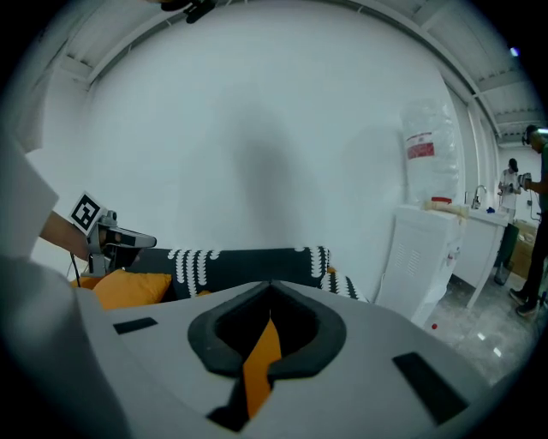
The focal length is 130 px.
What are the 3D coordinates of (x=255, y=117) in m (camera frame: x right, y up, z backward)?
(-0.074, 0.432, -0.490)

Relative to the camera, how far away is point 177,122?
489 millimetres

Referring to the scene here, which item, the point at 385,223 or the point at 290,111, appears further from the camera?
the point at 385,223

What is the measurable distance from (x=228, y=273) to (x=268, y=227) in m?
0.28

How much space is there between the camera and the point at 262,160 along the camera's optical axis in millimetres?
528

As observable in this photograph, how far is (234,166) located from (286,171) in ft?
0.75

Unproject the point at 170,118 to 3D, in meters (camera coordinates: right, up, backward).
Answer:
(-0.536, 0.510, -0.483)

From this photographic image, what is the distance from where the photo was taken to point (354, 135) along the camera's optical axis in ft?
1.62

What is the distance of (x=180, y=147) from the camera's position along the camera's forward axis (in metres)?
0.52

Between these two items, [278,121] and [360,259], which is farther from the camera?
[360,259]

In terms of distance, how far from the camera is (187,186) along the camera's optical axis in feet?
1.82

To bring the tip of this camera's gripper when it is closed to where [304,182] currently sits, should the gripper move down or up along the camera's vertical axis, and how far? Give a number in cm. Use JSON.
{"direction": "up", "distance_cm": 19.6}

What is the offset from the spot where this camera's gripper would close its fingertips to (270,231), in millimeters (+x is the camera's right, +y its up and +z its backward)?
(-4, -22, -480)

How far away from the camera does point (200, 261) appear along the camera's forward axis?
55.6cm

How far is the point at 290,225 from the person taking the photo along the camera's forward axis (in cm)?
58.0

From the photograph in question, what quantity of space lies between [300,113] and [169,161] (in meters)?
0.67

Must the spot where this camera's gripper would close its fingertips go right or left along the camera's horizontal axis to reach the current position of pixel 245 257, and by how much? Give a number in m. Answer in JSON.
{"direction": "left", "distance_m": 0.115}

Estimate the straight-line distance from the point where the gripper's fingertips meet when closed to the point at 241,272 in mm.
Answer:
497

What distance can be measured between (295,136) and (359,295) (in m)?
0.67

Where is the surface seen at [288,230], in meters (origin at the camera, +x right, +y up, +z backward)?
(0.075, -0.067, -0.583)

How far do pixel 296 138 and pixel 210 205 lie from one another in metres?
0.49

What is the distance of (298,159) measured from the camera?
525 mm

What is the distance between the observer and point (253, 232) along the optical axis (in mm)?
588

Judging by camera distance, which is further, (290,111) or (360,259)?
(360,259)

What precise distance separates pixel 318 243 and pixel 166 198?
0.81 m
